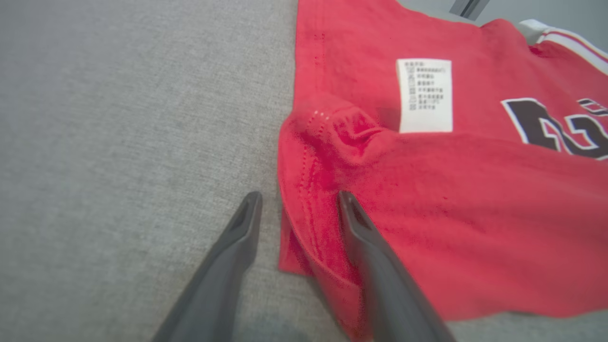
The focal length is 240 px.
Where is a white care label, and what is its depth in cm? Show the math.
Location: (423, 72)
Endpoints: (424, 58), (425, 131)
Size in the image = sqrt((425 - 424)^2 + (131 - 58)^2) = 73 px
True size ≈ 3.3 cm
Distance from the camera = focal length * true size / size in the image = 240 * 3.3 / 73 = 10.8 cm
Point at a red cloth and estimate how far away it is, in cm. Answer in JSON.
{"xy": [484, 203], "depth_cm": 10.1}
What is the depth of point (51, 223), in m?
0.081
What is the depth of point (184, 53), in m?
0.132
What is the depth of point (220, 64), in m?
0.132
